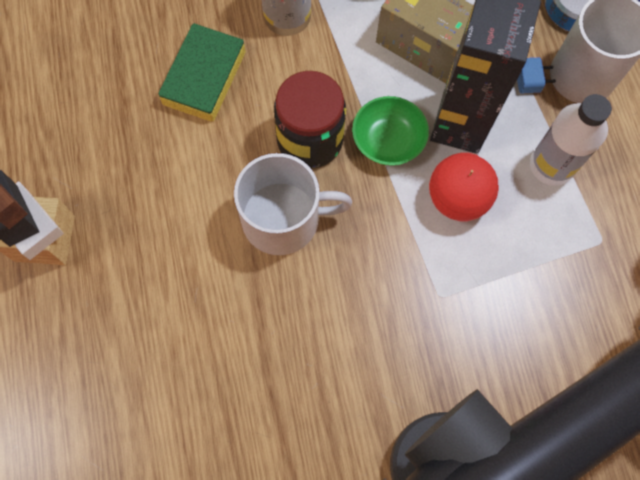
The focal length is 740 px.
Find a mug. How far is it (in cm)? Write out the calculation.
Pixel: (282, 203)
Edge pixels: (251, 163), (313, 235)
Span in the image = √((313 − 251)² + (235 − 163)²) = 95 px
Physical span ≈ 10.6 cm
Depth = focal length × physical span ÷ span in the image = 740 × 10.6 ÷ 95 = 82.6 cm
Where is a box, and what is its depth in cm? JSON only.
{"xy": [424, 32], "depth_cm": 85.1}
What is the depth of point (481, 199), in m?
0.803
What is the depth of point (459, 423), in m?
0.570
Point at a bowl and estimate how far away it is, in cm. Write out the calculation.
Pixel: (390, 130)
Edge pixels: (353, 130), (428, 130)
Span in the image = 428 − 353 = 75 px
Physical span ≈ 8.8 cm
Depth = focal length × physical span ÷ span in the image = 740 × 8.8 ÷ 75 = 86.8 cm
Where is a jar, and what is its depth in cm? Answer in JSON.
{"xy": [310, 118], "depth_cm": 78.9}
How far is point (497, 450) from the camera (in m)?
0.565
